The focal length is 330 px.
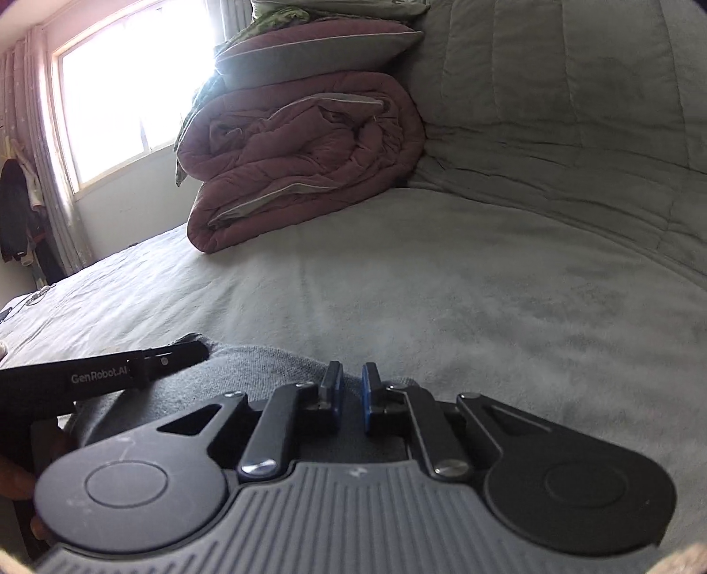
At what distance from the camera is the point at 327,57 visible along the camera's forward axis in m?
0.54

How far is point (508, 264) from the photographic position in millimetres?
236

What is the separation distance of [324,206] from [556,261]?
0.49 meters

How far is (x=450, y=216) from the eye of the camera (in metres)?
0.37

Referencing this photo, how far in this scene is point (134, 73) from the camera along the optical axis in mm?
1658

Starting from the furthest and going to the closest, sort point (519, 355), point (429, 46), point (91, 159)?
point (91, 159)
point (429, 46)
point (519, 355)

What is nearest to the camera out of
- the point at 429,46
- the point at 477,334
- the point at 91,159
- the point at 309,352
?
the point at 477,334

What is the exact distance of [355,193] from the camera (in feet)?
2.10

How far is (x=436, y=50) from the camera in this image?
1.590 feet

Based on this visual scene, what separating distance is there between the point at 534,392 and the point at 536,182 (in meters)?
0.28

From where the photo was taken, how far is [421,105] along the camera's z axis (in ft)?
1.92

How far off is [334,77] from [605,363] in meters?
0.68

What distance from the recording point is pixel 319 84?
57.7 cm

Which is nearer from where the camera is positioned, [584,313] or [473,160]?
[584,313]

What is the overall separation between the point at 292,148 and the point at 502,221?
46.2 cm

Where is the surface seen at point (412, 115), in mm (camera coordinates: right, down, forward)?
(122, -375, 621)

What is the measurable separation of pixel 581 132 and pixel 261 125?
564 millimetres

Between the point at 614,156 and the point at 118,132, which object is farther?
the point at 118,132

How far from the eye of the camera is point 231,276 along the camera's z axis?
403 mm

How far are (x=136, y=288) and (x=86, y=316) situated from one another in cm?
12.1

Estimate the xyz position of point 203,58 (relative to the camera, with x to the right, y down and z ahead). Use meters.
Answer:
(-1.125, -1.737, 1.778)

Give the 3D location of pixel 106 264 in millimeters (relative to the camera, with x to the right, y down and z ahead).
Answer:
(-905, -100, 935)

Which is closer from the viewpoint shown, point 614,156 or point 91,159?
point 614,156
